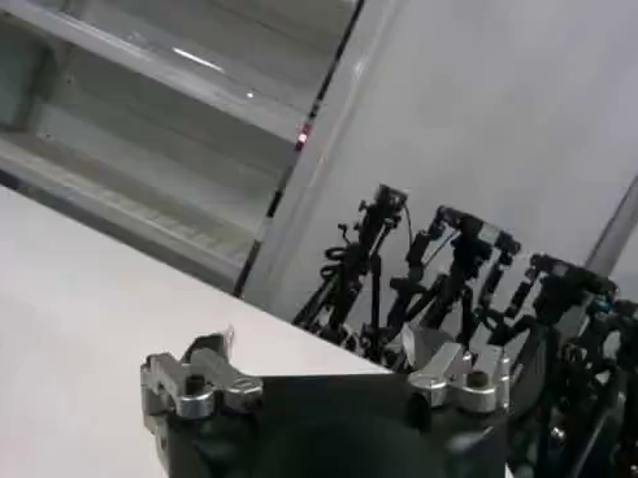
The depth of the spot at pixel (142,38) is 54.4 in.
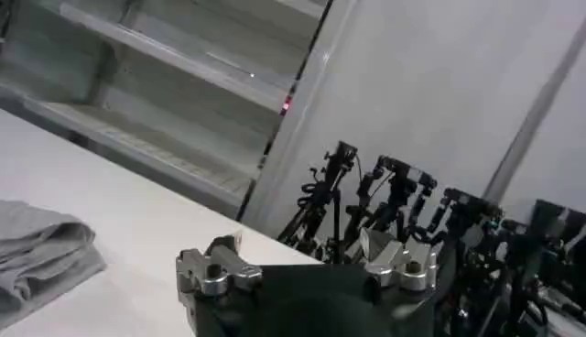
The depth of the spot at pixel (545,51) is 56.8 in.
